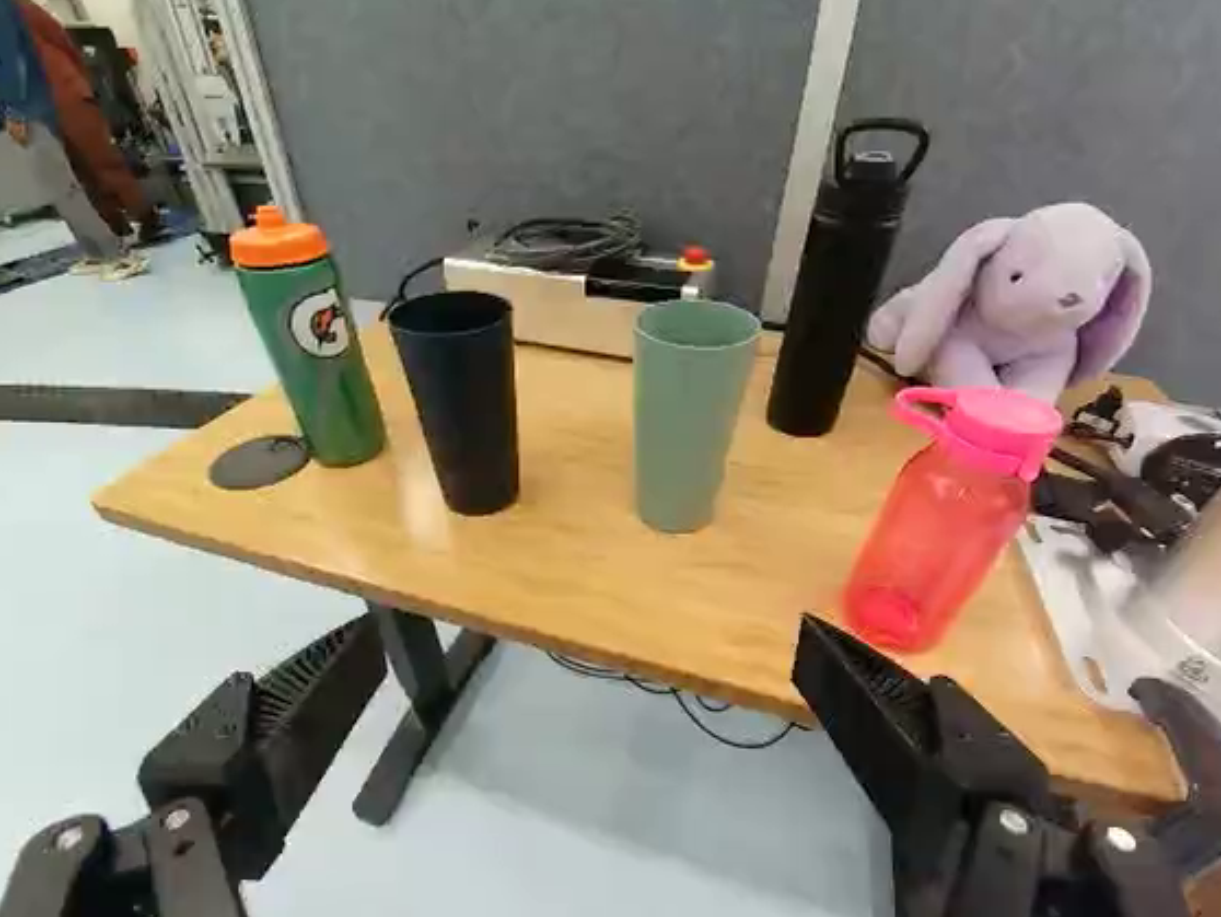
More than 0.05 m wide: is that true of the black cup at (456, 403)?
yes

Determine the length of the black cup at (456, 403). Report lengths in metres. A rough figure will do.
0.17

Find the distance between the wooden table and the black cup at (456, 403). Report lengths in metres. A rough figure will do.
0.15

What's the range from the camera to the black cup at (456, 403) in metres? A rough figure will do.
0.37

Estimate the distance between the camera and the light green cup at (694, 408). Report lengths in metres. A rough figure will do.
0.35

